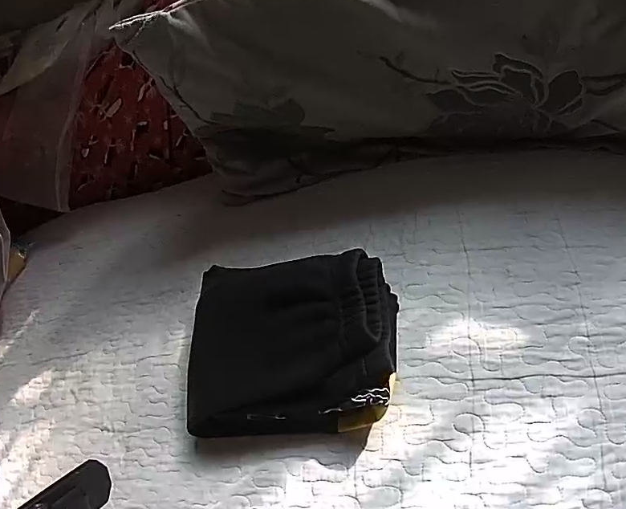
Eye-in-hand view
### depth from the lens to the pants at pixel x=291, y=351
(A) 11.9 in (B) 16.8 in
(B) 16.8 in

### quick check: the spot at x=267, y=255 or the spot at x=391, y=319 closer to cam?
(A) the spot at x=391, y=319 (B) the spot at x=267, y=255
(A) the spot at x=391, y=319

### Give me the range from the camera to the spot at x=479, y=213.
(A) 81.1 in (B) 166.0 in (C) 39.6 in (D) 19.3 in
(D) 19.3 in

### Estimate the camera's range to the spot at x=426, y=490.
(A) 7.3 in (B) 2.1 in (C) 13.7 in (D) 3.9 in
(C) 13.7 in

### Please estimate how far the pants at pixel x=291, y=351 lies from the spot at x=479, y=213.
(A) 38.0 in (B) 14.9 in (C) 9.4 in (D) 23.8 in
(C) 9.4 in

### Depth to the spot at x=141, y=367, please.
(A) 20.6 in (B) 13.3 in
(A) 20.6 in

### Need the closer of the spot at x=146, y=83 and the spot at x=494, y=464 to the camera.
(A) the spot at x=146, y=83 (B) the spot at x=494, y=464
(B) the spot at x=494, y=464

